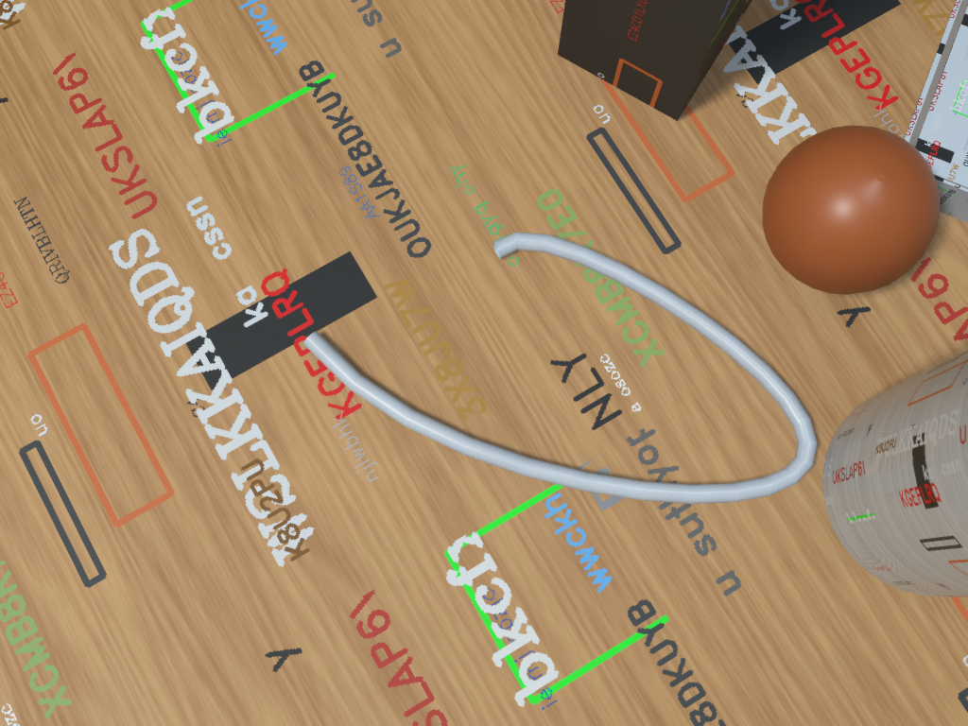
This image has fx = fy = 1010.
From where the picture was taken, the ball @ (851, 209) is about 318 millimetres away.
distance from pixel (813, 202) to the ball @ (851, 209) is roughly 12 millimetres
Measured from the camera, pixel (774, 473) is 348 millimetres away.
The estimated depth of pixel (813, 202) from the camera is 323 millimetres.
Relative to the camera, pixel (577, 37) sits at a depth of 369 millimetres.
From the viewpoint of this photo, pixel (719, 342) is 358 millimetres away.
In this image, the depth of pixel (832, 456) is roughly 341 millimetres.
